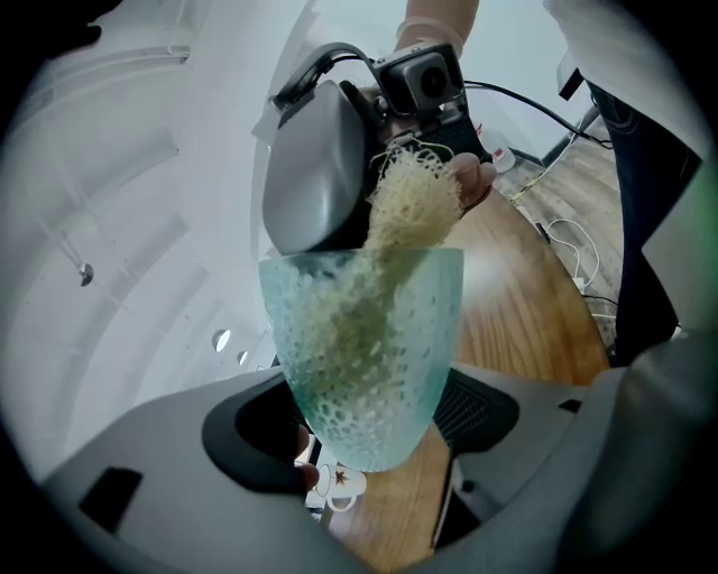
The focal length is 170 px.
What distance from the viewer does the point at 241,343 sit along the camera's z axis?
4.42 meters

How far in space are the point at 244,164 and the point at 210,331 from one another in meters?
4.01

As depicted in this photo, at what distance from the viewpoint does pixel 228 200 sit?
1.67 metres

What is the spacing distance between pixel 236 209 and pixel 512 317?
2601 mm

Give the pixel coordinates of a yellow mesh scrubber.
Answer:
(410, 207)

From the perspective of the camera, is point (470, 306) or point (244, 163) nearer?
point (470, 306)

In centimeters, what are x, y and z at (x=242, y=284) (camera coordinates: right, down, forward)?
(-243.3, 1.0, 307.6)

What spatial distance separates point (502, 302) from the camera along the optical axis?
23.3cm

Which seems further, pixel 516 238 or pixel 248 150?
pixel 248 150

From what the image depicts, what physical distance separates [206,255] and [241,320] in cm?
240.7

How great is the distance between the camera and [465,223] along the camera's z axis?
433 millimetres

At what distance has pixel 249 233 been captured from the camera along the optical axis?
80.61 inches

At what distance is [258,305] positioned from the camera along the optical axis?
12.183ft

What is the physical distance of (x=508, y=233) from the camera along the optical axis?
0.886ft

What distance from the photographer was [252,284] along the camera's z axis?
10.060 ft

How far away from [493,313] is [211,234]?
3.39 metres

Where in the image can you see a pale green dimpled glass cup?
[365,371]

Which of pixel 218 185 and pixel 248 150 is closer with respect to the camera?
pixel 248 150

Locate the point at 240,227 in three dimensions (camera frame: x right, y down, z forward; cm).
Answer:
(-165.7, -78.3, 198.0)
